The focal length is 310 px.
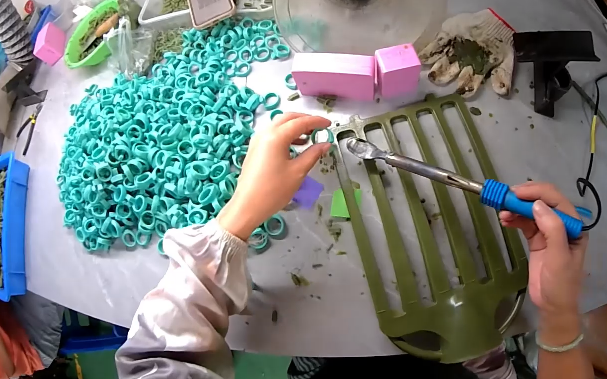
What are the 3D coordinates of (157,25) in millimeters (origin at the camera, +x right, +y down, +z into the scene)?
(-309, -336, 519)

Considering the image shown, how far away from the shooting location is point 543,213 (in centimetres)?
20.3

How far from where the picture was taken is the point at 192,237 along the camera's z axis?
0.291 meters

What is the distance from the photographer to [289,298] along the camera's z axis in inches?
15.34

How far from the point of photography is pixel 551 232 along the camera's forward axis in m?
0.193

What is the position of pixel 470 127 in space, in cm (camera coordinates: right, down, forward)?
(22.9, -8.2, 36.7)

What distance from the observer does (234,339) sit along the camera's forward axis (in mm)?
395

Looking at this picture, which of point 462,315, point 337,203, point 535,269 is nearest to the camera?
point 535,269

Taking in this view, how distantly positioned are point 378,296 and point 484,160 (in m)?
0.223

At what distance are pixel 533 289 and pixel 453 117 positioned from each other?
0.858 ft

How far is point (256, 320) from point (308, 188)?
0.199m

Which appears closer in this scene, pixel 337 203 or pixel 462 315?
pixel 462 315

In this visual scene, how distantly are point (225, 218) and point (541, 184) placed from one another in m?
0.311

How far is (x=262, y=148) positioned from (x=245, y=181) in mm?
38

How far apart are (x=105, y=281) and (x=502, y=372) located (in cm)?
71.6

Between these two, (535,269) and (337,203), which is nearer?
(535,269)

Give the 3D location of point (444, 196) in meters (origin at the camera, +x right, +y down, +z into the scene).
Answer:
(0.175, 0.011, 0.354)

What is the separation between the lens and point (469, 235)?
1.132 ft

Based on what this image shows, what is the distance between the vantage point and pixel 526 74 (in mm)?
378

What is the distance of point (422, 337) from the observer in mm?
313

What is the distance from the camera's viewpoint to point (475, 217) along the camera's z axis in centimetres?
33.3

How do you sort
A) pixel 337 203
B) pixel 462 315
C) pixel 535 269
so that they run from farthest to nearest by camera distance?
1. pixel 337 203
2. pixel 462 315
3. pixel 535 269
